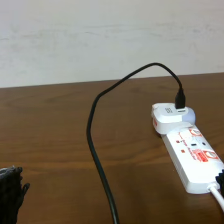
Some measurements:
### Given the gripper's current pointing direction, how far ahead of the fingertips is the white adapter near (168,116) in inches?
9.4

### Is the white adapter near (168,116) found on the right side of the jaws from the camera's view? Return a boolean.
true

